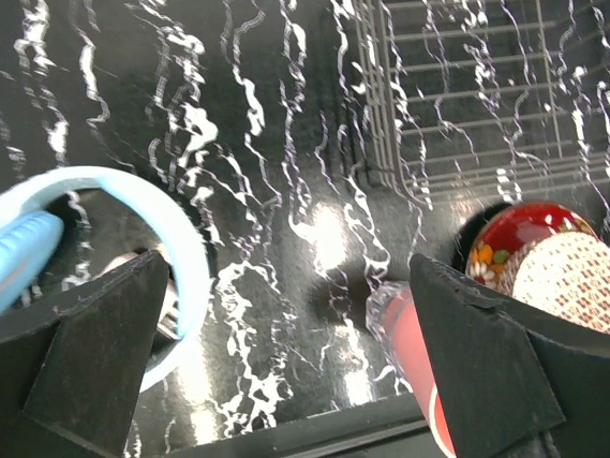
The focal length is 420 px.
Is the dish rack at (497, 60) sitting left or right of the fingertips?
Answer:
right
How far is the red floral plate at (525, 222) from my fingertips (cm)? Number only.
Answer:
34
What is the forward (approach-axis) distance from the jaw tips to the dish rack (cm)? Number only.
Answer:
31
